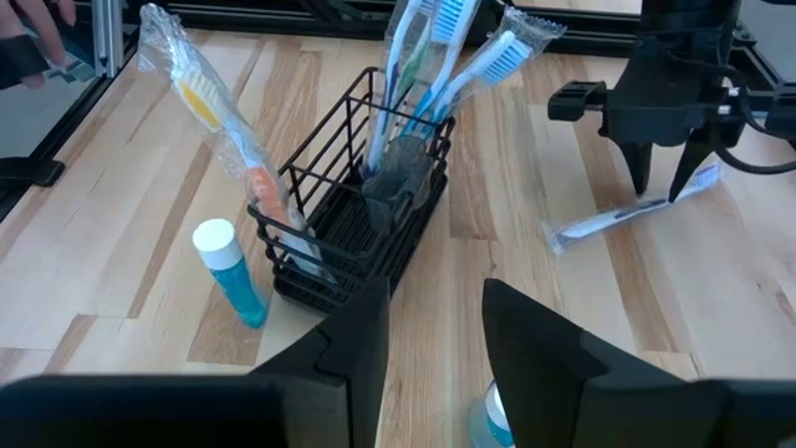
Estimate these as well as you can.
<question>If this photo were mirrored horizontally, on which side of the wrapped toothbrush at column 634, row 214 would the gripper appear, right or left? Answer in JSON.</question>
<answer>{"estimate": "right"}</answer>
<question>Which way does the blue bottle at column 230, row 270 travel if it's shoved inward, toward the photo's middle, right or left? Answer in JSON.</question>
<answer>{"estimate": "right"}</answer>
